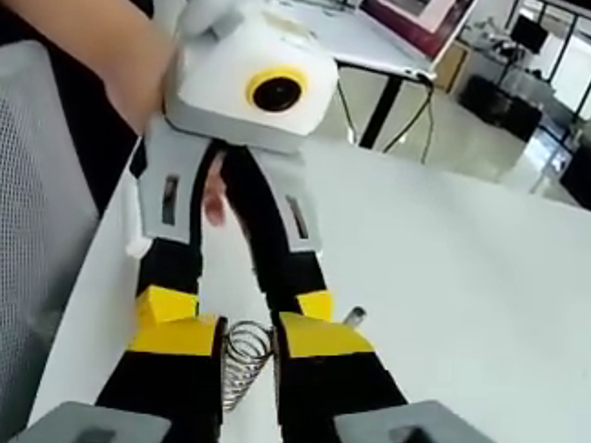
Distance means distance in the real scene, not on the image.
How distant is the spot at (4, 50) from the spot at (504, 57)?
Approximately 533.7 cm.
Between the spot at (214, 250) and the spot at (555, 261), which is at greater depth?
The spot at (555, 261).
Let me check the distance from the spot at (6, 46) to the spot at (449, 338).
Approximately 47.5 cm.
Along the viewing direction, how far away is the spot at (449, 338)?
Approximately 38.1 cm.
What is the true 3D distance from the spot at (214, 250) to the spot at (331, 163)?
Approximately 30.1 cm.
